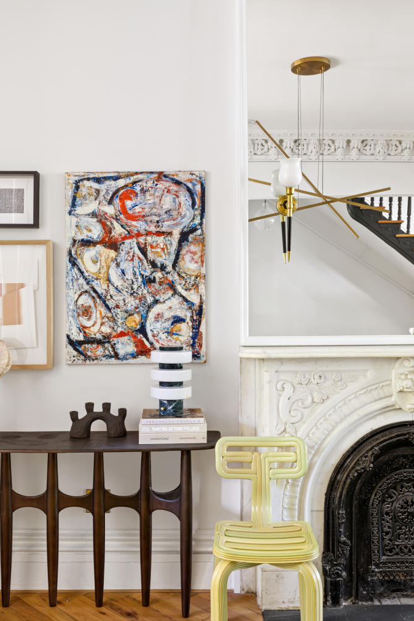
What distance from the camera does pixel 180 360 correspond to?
245 centimetres

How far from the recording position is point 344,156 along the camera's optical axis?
102 inches

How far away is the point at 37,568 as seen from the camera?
8.52 feet

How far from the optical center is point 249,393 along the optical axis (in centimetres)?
262

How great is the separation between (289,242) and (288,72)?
0.77 metres

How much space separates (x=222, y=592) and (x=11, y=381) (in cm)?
131

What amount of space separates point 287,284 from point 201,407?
2.25 ft

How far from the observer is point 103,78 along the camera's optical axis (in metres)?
2.66

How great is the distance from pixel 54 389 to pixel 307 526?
1250 millimetres

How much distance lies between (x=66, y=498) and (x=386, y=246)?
5.81ft

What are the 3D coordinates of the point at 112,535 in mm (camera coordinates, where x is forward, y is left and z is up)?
(2636, 436, -1033)

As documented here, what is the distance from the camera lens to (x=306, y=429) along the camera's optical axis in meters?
2.52

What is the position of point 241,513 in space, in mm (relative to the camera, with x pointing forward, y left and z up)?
(2649, -157, -923)

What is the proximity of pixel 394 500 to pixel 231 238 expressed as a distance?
1372 millimetres

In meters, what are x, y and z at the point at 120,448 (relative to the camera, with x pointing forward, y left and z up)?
(2.30, 0.35, -0.55)

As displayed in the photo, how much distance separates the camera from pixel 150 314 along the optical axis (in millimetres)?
2639

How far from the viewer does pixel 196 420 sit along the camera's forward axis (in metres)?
2.38

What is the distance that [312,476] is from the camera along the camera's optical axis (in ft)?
8.27
